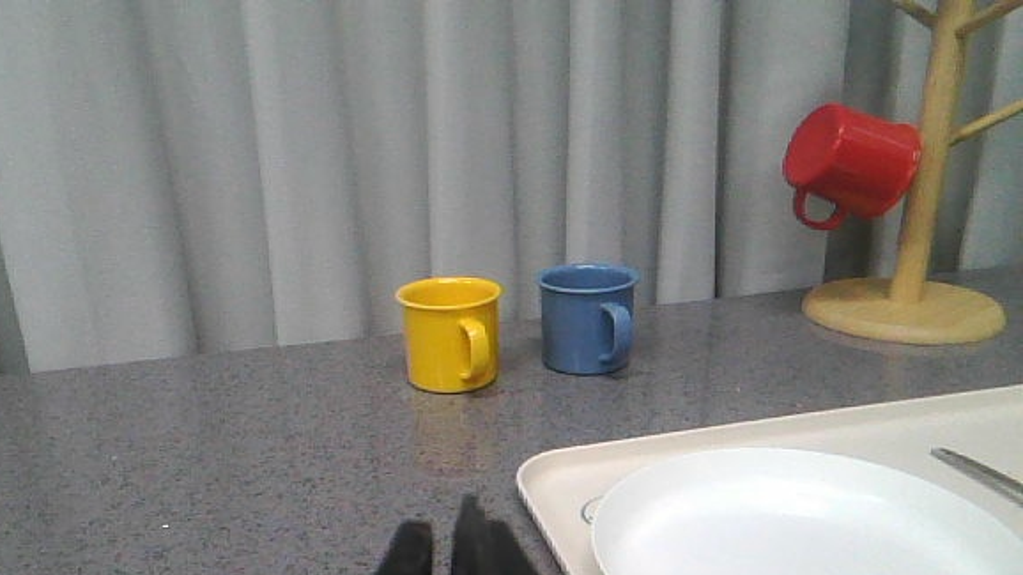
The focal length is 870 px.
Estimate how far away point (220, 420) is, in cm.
60.8
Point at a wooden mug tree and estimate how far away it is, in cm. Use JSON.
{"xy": [907, 308], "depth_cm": 72.7}
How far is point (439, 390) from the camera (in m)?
0.637
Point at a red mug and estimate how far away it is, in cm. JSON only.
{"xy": [852, 158], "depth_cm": 65.8}
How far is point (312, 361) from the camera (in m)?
0.712
